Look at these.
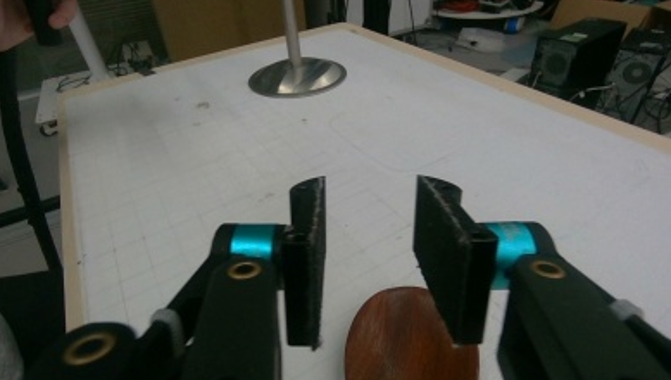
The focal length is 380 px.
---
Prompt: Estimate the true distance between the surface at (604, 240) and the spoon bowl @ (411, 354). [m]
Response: approximately 0.183 meters

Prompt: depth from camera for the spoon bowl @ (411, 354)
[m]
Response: approximately 0.204 meters

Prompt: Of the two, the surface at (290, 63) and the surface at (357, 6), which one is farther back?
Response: the surface at (357, 6)

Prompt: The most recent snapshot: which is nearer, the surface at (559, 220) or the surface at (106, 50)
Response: the surface at (559, 220)

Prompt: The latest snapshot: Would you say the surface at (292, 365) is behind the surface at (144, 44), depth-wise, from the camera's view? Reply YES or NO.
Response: NO

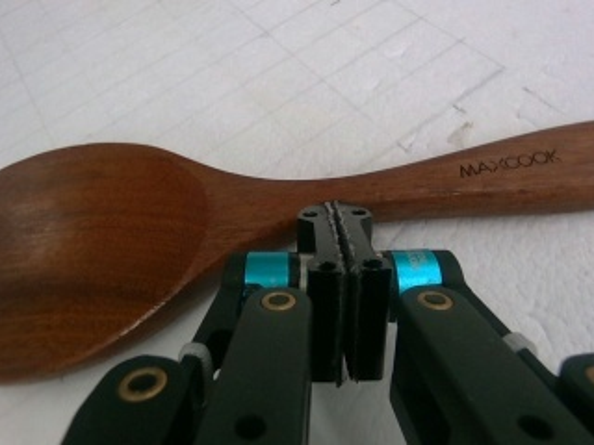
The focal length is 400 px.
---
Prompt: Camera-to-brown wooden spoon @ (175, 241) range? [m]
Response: approximately 0.094 meters

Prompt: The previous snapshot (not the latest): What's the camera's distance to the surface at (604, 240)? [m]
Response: approximately 0.278 meters

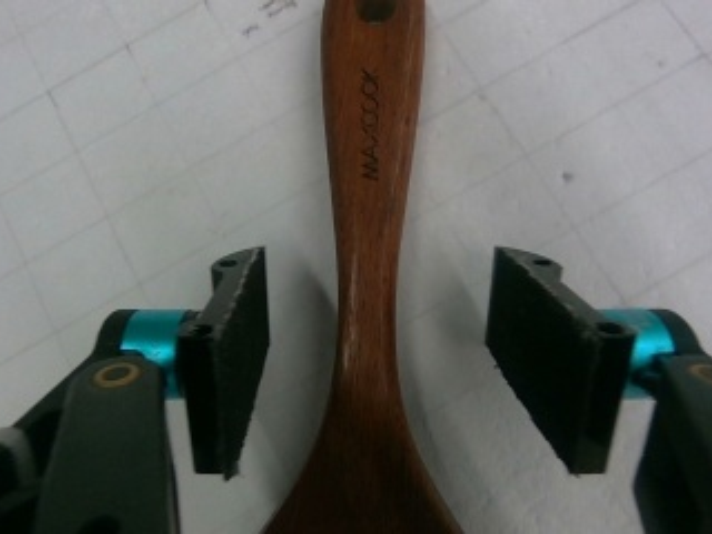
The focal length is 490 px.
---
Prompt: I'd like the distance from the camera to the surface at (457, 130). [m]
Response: approximately 0.116 meters

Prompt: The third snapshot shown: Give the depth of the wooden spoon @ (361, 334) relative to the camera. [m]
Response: approximately 0.086 meters

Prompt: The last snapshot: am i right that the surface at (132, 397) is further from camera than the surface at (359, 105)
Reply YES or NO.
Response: NO

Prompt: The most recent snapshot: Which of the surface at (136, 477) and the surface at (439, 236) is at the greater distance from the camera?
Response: the surface at (439, 236)

